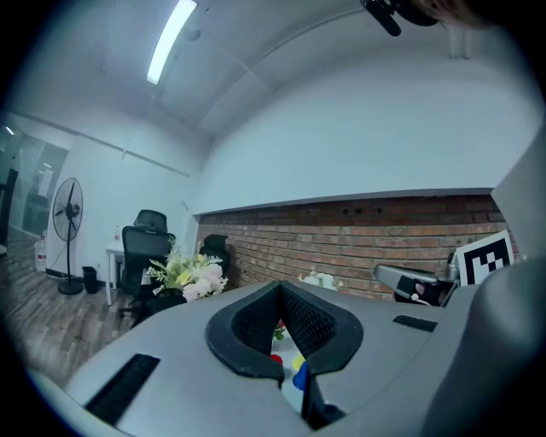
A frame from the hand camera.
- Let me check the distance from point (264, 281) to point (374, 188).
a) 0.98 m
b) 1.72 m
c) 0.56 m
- a)
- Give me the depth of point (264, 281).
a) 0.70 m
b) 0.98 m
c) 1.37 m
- b)
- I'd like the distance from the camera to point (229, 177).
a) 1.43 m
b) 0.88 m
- a)
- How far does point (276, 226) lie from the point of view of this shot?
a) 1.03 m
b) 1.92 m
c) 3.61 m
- a)
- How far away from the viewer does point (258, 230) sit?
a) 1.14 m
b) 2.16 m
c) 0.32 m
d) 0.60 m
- a)
